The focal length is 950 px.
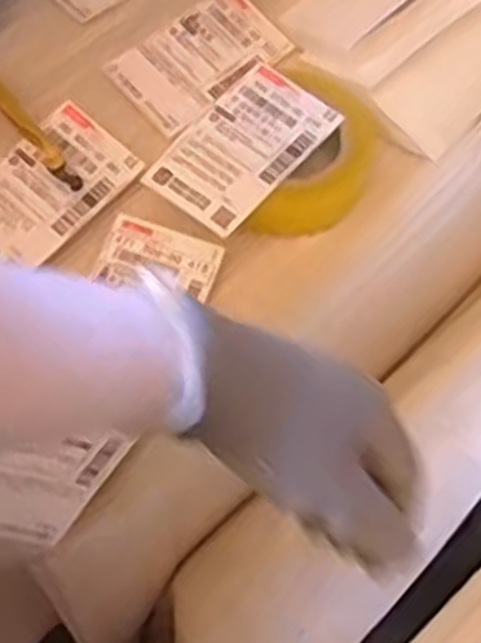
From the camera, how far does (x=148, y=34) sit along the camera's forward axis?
2.299ft

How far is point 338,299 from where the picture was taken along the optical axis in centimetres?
61.2

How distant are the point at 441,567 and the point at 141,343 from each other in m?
0.293

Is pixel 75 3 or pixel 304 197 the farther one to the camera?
pixel 75 3

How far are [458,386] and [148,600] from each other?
9.87 inches

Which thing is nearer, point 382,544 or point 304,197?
point 382,544

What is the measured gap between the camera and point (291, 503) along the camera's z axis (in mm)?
358

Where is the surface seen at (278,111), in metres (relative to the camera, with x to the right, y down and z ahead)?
(0.026, -0.145, 0.649)

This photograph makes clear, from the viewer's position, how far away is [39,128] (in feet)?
2.112

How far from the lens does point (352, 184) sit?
0.630 meters

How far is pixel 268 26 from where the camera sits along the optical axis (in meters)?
0.717

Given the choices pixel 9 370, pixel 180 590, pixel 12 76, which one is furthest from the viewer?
pixel 12 76

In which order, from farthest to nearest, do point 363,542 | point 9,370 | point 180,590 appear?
1. point 180,590
2. point 363,542
3. point 9,370

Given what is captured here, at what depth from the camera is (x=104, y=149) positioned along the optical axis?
2.125ft

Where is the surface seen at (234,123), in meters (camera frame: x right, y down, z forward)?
(-0.004, -0.135, 0.641)

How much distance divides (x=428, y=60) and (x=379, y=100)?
0.168ft

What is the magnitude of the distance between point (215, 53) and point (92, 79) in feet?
0.311

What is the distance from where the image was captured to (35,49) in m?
0.689

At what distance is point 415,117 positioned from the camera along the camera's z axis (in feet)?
2.226

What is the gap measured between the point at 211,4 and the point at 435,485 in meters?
0.390

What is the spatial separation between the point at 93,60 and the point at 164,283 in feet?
1.354

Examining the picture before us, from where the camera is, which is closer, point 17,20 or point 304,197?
point 304,197

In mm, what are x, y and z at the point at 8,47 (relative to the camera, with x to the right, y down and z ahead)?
(-173, -204, 686)
